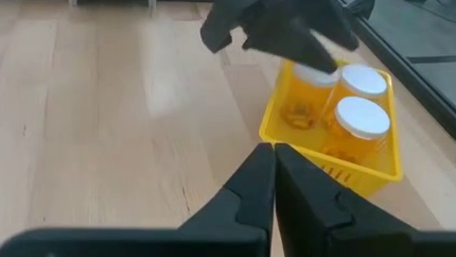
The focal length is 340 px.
Query: Before the grasp: does the white cap at 362,117 fit within a 30 millimetres grip aperture?
Result: No.
Query: Report the depth value at the white cap at 362,117. Give it in millimetres. Roughly is fine. Just the number.
Result: 283
